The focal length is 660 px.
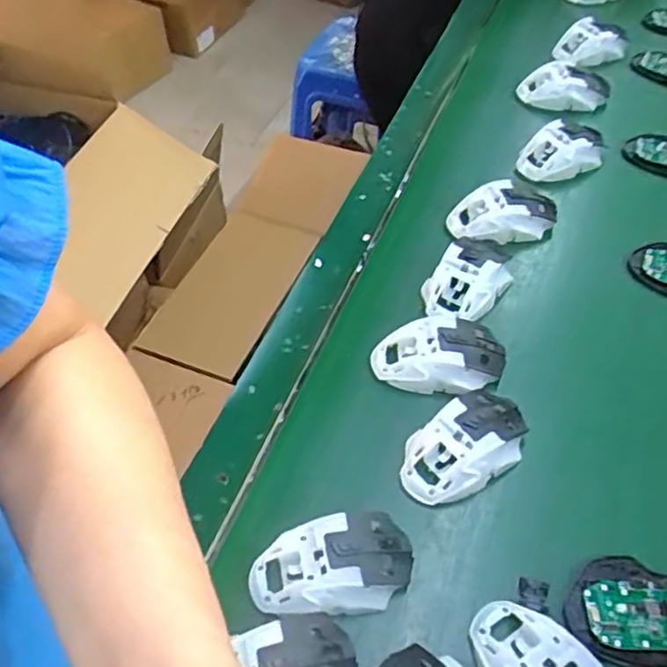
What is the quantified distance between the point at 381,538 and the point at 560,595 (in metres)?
0.13

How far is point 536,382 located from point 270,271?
696 millimetres

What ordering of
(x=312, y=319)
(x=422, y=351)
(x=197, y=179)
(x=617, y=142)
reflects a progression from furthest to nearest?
(x=197, y=179)
(x=617, y=142)
(x=312, y=319)
(x=422, y=351)

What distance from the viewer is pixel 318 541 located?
18.41 inches

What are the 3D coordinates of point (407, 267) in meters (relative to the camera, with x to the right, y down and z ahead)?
(0.075, -0.066, 0.666)

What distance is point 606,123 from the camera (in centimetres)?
79.2

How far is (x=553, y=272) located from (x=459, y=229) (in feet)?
0.34

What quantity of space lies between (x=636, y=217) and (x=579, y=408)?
0.771ft

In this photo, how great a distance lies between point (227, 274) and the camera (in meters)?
1.29

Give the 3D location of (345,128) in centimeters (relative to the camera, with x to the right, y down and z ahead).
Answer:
(3.1, -53.9, 173.2)

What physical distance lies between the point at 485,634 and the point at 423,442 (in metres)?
0.14

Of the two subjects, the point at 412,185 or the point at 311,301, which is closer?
the point at 311,301

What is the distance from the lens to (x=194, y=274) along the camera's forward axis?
131.6 cm

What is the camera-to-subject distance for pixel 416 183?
75.4 centimetres

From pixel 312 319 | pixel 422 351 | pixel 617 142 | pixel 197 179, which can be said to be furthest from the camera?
pixel 197 179

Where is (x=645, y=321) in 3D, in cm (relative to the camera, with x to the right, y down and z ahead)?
(30.3, -1.2, 64.1)

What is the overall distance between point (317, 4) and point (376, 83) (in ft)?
3.44

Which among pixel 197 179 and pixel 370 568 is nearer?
pixel 370 568

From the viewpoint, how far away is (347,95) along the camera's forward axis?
4.533 feet

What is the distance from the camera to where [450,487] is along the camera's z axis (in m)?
0.51

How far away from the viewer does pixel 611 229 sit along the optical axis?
0.70m

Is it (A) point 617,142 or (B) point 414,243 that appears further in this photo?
(A) point 617,142

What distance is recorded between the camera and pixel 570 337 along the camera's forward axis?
646 mm
